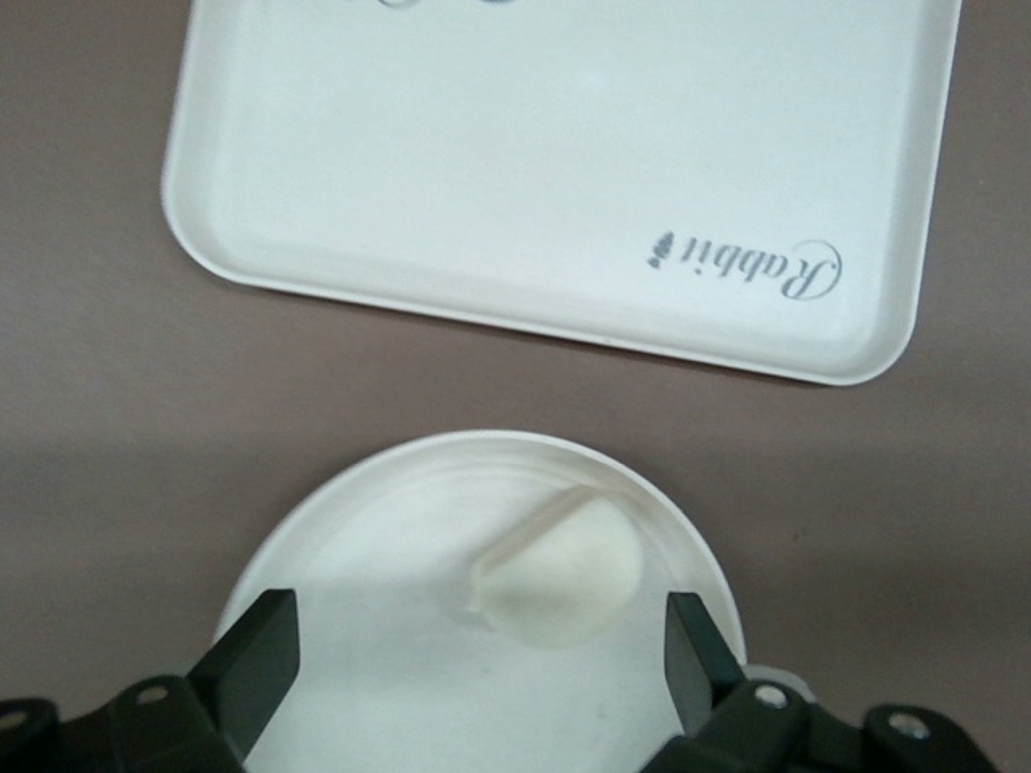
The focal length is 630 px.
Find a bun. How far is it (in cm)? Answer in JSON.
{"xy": [554, 567], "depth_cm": 23.7}
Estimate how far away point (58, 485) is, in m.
0.231
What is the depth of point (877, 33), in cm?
27.7
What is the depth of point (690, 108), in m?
0.265
